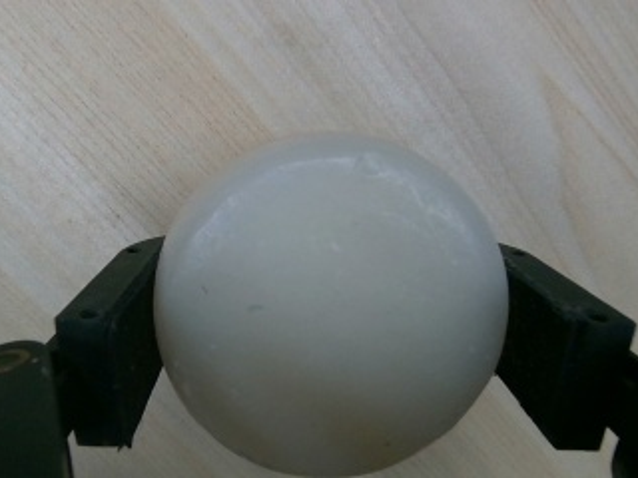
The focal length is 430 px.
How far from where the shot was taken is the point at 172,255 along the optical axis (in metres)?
0.066

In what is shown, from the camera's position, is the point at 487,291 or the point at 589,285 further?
the point at 589,285

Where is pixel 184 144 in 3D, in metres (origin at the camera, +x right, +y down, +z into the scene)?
(-0.037, -0.026, 0.116)

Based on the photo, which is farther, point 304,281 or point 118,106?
point 118,106

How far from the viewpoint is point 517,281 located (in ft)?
0.272

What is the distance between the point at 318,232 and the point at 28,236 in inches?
3.67

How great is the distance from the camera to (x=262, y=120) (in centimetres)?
11.8

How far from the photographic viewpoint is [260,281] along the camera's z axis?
2.50 inches

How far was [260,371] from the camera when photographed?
2.61 inches

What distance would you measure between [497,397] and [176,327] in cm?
11.6

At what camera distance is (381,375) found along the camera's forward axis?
0.225ft

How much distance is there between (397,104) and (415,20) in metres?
0.023

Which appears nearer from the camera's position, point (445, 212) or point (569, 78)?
point (445, 212)

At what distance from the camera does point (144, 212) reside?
11.7 cm

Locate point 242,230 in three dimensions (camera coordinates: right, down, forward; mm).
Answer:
(-11, -1, 63)

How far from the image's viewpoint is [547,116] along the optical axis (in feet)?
0.431

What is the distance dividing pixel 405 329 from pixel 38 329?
0.105m

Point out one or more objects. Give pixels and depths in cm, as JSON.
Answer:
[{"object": "white ball", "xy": [329, 303], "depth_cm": 6.5}]
